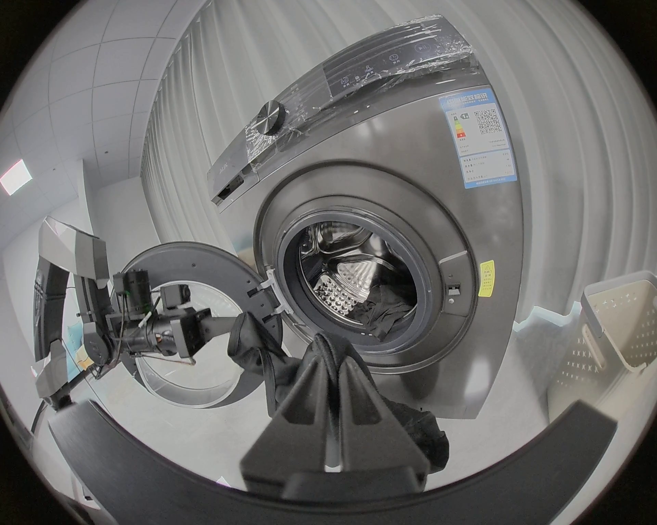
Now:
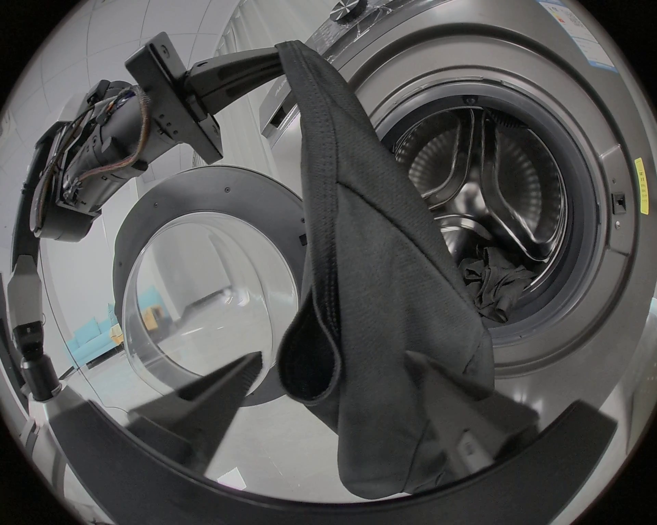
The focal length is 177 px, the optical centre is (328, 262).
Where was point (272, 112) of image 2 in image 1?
[219, 189]
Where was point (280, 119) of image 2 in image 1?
[226, 194]
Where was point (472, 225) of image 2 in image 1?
[381, 261]
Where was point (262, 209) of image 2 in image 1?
[220, 277]
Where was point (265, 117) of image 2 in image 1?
[213, 187]
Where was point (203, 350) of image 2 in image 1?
[191, 371]
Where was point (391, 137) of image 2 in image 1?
[300, 234]
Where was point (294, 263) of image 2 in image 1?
[245, 309]
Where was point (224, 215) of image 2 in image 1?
[194, 283]
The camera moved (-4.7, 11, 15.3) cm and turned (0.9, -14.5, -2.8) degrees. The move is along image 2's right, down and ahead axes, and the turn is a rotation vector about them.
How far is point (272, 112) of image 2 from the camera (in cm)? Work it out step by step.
In image 1: (219, 189)
Lens distortion: too large to triangulate
Estimated depth ≈ 27.7 cm
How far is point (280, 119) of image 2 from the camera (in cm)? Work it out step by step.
In image 1: (226, 194)
Lens distortion: too large to triangulate
Estimated depth ≈ 28.1 cm
